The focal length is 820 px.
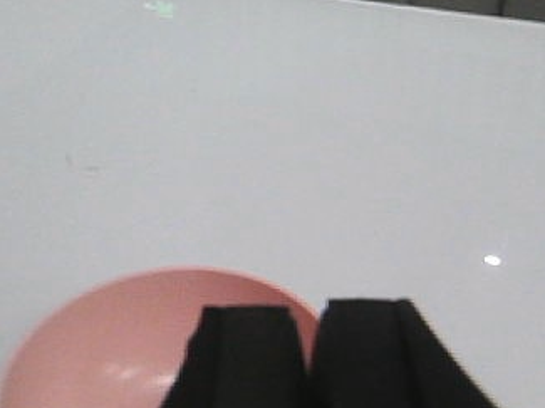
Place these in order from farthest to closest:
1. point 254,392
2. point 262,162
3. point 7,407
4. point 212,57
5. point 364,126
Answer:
point 212,57
point 364,126
point 262,162
point 7,407
point 254,392

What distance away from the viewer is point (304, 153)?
58.7cm

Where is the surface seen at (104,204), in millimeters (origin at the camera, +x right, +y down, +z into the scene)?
(-106, 0, 527)

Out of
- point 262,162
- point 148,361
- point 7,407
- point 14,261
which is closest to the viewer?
point 7,407

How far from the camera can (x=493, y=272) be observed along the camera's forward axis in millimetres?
482

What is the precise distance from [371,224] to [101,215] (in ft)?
0.552

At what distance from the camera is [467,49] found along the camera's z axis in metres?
0.752

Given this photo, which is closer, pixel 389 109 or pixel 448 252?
pixel 448 252

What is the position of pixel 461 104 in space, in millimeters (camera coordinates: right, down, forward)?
(153, -80, 658)

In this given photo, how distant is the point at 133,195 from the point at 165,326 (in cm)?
17.3

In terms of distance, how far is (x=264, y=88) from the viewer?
0.675 meters

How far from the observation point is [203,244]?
1.626 feet

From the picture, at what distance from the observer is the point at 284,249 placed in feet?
1.619

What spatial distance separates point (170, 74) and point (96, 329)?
370 mm

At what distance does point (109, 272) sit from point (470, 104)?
1.100ft

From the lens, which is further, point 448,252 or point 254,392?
point 448,252

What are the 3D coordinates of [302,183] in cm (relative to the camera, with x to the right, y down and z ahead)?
(2.0, -1.4, 55.6)

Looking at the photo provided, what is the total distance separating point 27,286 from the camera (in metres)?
0.459

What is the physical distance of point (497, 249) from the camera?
1.646 feet

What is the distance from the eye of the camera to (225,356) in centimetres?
10.5

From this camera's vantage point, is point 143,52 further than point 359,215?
Yes

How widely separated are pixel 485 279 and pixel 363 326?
1.249 feet

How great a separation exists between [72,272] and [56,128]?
0.569 ft
